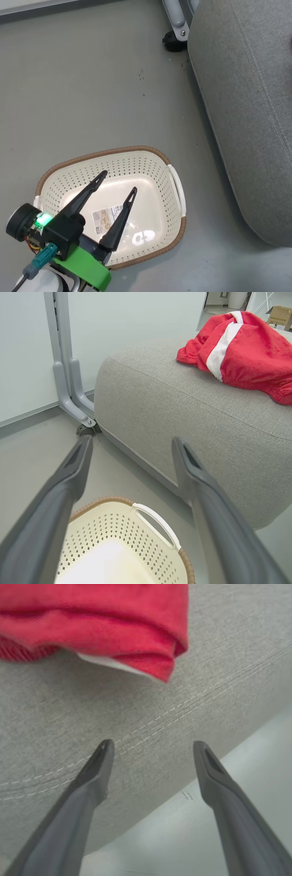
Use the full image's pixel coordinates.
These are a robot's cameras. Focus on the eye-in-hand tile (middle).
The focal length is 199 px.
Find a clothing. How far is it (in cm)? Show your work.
Location: (255, 357)
Opposite edges: (254, 390), (280, 335)
Apparent size = √((280 − 254)² + (390 − 335)²) = 61 px
Physical size ≈ 11.6 cm
Depth = focal length × physical size / apparent size = 199 × 11.6 / 61 = 37.8 cm
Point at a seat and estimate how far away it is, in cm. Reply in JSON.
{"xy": [190, 414], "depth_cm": 40.0}
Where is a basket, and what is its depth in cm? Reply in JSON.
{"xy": [109, 532], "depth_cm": 46.0}
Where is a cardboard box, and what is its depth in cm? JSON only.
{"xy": [281, 317], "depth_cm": 258.1}
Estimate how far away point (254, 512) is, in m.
0.38
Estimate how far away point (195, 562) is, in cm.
46.2
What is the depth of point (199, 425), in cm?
38.9
